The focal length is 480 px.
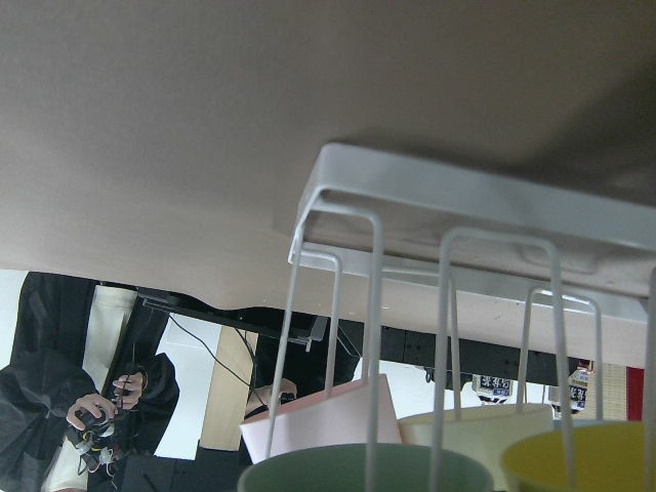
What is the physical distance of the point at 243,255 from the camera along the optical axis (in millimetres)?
330

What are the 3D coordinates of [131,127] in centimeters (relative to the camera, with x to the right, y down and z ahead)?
(-6.3, -3.9, 15.3)

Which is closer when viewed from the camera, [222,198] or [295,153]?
[295,153]

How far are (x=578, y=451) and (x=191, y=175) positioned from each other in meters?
0.175

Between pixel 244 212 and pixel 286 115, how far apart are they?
103 mm

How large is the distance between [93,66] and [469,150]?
0.337ft

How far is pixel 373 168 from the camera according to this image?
141mm

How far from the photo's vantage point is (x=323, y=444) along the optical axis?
0.651 feet

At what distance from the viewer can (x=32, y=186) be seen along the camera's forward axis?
0.234 meters

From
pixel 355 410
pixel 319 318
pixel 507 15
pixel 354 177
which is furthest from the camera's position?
pixel 319 318

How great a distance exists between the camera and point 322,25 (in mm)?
94

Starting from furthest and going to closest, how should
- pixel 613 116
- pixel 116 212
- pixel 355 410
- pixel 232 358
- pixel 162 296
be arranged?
pixel 232 358, pixel 162 296, pixel 116 212, pixel 355 410, pixel 613 116

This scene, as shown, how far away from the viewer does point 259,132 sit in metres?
0.144

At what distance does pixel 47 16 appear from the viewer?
0.340 feet

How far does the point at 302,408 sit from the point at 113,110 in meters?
0.136

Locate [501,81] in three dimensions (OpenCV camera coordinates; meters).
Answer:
(0.038, -0.036, 0.104)

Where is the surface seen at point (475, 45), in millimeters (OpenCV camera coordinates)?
(29, -40, 94)

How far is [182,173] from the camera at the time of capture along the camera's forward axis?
0.188 metres

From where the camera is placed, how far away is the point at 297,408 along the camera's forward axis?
0.211 m

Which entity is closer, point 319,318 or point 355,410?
point 355,410

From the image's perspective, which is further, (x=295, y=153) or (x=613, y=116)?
(x=295, y=153)

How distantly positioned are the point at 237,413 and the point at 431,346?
0.657 m

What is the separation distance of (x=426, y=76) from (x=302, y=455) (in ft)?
0.503
